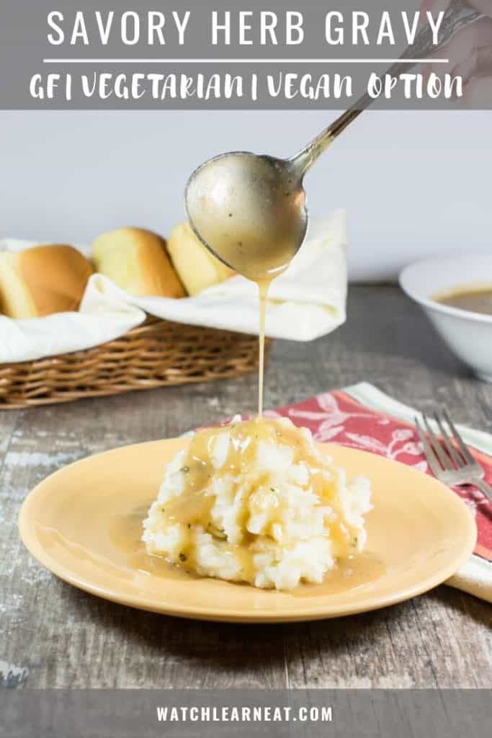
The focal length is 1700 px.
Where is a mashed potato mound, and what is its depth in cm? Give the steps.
Pixel: (257, 506)
Endpoints: (153, 504), (366, 511)
Size in pixels = √((366 - 153)² + (511 - 504)²) = 213 px
True size ≈ 10.2 cm
Distance from the camera = focal length · true size / size in pixels = 1700 · 10.2 / 213 = 81.4 cm
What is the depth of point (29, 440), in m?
1.027
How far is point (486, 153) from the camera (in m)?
1.398
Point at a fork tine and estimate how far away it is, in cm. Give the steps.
Pixel: (428, 450)
Endpoints: (414, 418), (437, 475)
Size in pixels = √((437 - 414)² + (475 - 418)²) = 61 px
True size ≈ 3.6 cm
Distance from the camera = focal length · true size / size in pixels = 1700 · 3.6 / 61 = 100.3 cm
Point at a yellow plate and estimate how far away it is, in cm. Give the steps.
Pixel: (126, 575)
Endpoints: (19, 527), (469, 549)
Size in pixels = √((469 - 19)² + (549 - 527)²) = 451 px
True size ≈ 22.0 cm
Distance from the camera = focal length · true size / size in pixels = 1700 · 22.0 / 451 = 82.9 cm
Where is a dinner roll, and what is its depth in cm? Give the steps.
Pixel: (137, 263)
Endpoints: (96, 238), (184, 292)
Size in pixels = √((184 - 96)² + (292 - 238)²) = 103 px
True size ≈ 7.1 cm
Distance from the camera = focal length · true size / size in pixels = 1700 · 7.1 / 103 = 117.2 cm
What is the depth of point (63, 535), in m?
0.824
